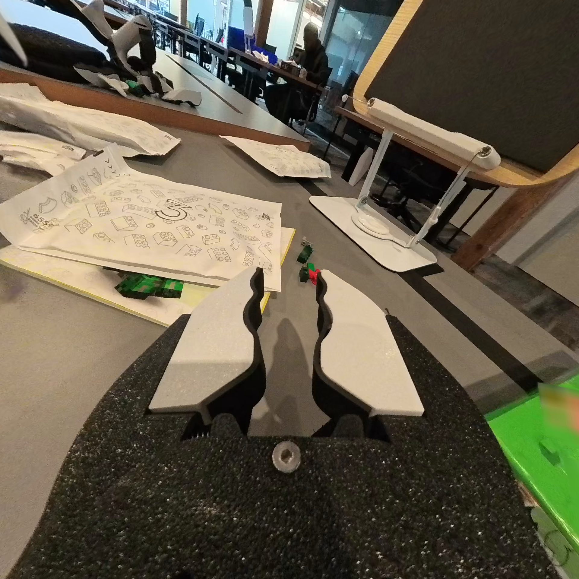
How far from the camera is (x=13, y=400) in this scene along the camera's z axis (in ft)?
0.409

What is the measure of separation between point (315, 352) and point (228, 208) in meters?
0.257

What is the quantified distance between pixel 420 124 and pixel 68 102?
1.885 ft

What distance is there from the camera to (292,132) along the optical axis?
738 mm

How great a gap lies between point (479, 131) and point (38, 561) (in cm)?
44.0

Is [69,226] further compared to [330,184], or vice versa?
[330,184]

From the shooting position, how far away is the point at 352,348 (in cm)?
7.9

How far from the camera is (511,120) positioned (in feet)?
0.903

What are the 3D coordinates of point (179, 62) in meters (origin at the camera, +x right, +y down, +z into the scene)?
(-0.505, -1.039, 1.113)

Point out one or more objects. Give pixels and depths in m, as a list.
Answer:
- printed paper bag (150, 225): 0.223 m
- yellow-edged booklet (78, 279): 0.184 m
- table (78, 344): 0.153 m

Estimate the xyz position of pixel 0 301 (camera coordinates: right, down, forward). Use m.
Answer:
(-0.187, 0.008, 0.157)

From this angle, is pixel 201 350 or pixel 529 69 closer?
pixel 201 350

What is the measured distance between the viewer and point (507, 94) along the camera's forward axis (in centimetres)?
27.8

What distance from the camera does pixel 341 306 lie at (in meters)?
0.098

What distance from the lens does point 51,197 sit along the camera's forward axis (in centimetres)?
20.9

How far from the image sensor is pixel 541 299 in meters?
2.392

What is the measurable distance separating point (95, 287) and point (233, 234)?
0.414ft

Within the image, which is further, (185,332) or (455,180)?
(455,180)
